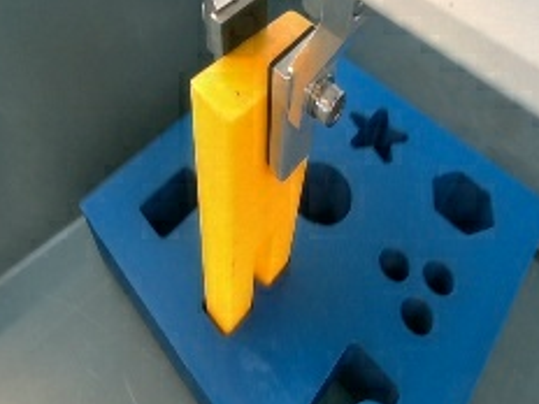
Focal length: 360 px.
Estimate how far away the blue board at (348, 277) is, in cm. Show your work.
True span ≈ 23.9 cm
Opposite edges: (189, 382), (506, 174)
Apparent span = √((506 - 189)² + (382 - 174)²) = 379 px
Depth = focal length × true span / apparent span = 360 × 23.9 / 379 = 22.7 cm
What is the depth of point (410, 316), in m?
0.217
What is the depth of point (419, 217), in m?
0.239
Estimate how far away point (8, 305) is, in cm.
26.2
